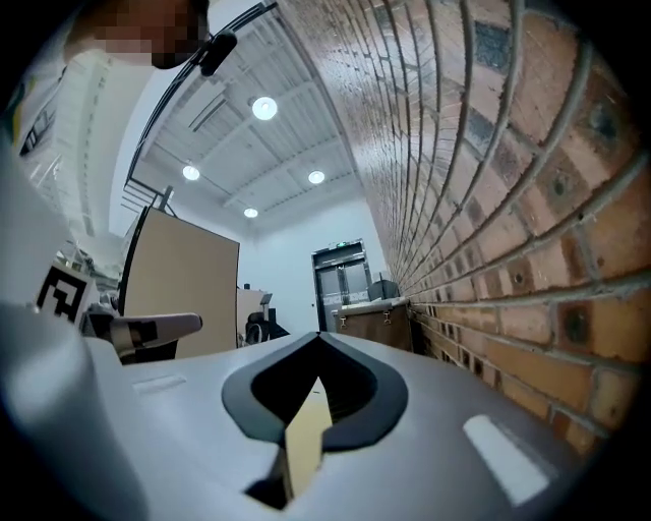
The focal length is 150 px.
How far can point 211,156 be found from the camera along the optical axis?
384.1cm

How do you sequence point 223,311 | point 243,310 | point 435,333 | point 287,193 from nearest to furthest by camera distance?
point 435,333
point 223,311
point 243,310
point 287,193

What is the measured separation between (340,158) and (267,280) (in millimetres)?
5512

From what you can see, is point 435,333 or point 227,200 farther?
point 227,200

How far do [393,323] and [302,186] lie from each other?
21.054 feet

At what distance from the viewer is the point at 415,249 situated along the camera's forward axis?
2.244 feet

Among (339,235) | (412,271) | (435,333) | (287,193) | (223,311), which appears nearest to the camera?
(435,333)

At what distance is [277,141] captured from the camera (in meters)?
4.080

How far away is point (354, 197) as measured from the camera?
5559mm

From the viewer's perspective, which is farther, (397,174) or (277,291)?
(277,291)

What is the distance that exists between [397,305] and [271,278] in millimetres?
5894

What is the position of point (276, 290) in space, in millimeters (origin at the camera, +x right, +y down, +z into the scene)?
(-1847, 1245, 5800)

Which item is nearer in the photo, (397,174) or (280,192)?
(397,174)

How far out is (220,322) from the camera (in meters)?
1.126

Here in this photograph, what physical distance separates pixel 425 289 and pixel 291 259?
5.539 metres

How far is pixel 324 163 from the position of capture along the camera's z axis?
514.9cm

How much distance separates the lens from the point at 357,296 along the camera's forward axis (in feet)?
15.940

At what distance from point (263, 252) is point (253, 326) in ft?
15.735

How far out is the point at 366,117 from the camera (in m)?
0.645

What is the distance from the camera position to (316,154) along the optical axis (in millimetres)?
4743

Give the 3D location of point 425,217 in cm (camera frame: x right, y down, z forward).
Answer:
(33.6, -13.6, 44.2)

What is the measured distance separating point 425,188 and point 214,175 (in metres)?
6.670

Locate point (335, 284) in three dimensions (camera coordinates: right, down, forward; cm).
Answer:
(40.4, 88.5, 522.1)
